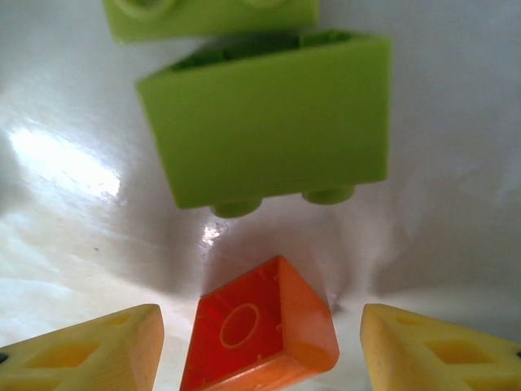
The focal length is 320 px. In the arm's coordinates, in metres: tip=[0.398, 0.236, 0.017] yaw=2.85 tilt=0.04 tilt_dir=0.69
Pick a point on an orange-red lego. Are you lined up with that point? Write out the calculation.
Orange-red lego: pixel (260, 334)
Spot straight below the gripper: (262, 320)
Error right in the picture: about -0.001 m
Error up in the picture: about 0.009 m, after correcting for the viewing angle (in raw pixels, the point is below the landing spot)
Picture right, in the arm's axes = (cos(yaw), sin(yaw)) = (cos(2.85), sin(2.85)) = (-0.958, 0.287)
Picture up, in the arm's axes = (-sin(yaw), cos(yaw)) = (-0.287, -0.958)
Move = error right * picture right + error up * picture up = -0.001 * (-0.958, 0.287) + 0.009 * (-0.287, -0.958) = (-0.002, -0.009) m
Target = tip + move = (0.398, 0.236) + (-0.002, -0.009) = (0.396, 0.227) m
Distance to move = sqrt((-0.002)^2 + (-0.009)^2) = 0.009 m
Lined up (within 0.02 m)? 0.009 < 0.02, so yes
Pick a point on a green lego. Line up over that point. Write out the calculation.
Green lego: pixel (269, 130)
Spot straight below the gripper: (262, 320)
Error right in the picture: about 0.001 m
Error up in the picture: about 0.063 m
Picture right, in the arm's axes = (cos(yaw), sin(yaw)) = (cos(2.85), sin(2.85)) = (-0.958, 0.287)
Picture up, in the arm's axes = (-sin(yaw), cos(yaw)) = (-0.287, -0.958)
Move = error right * picture right + error up * picture up = 0.001 * (-0.958, 0.287) + 0.063 * (-0.287, -0.958) = (-0.019, -0.060) m
Target = tip + move = (0.398, 0.236) + (-0.019, -0.060) = (0.379, 0.176) m
Distance to move = sqrt((-0.019)^2 + (-0.060)^2) = 0.063 m
Lined up before moving (within 0.02 m)? 0.063 >= 0.02, so no
